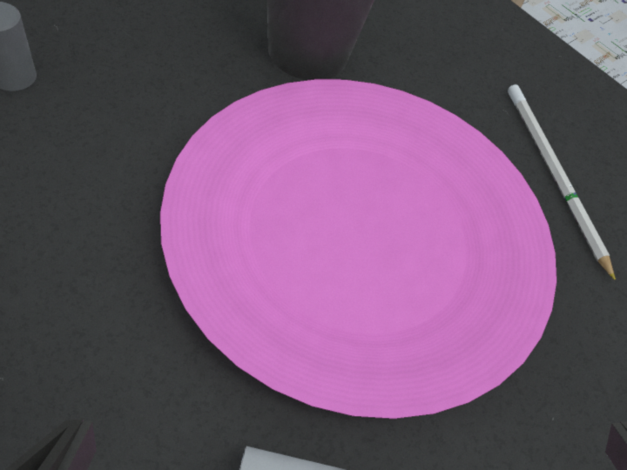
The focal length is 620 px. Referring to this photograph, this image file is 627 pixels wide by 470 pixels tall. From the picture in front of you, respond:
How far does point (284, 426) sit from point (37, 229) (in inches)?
6.09

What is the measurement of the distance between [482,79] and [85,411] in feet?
1.056

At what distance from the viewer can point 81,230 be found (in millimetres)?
309

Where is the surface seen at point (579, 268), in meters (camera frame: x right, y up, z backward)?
(0.149, -0.019, -0.346)

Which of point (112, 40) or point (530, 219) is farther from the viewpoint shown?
point (112, 40)

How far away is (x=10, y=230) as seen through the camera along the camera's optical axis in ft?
0.993

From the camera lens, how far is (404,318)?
1.004 ft

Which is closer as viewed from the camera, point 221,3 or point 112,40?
point 112,40

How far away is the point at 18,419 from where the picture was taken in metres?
0.255

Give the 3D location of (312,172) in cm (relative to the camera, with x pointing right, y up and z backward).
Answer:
(-0.1, 3.5, -34.8)

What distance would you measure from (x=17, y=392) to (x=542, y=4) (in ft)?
7.021

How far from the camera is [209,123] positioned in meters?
0.340

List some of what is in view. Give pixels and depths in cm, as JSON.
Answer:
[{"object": "pencil", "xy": [562, 180], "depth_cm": 37.3}, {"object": "cylinder", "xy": [14, 51], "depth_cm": 33.1}, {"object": "plate", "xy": [358, 248], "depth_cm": 32.5}]

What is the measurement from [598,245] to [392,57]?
0.181m

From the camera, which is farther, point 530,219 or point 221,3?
point 221,3

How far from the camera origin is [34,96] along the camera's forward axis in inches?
13.84

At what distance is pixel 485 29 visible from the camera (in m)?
0.455

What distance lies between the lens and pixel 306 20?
35.1 cm
